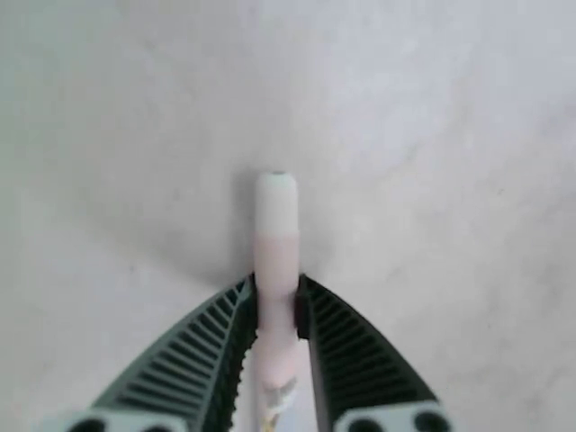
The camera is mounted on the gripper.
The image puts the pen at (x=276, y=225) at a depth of 4.6 inches.
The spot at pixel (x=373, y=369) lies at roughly 3.7 inches from the camera.
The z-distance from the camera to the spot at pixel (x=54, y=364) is 6.1 inches.
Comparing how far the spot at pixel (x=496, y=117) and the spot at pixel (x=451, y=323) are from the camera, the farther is the spot at pixel (x=451, y=323).
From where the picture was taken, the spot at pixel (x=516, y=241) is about 5.6 inches away.
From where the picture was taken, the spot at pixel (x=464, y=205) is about 5.4 inches away.
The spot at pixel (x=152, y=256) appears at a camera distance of 5.6 inches.
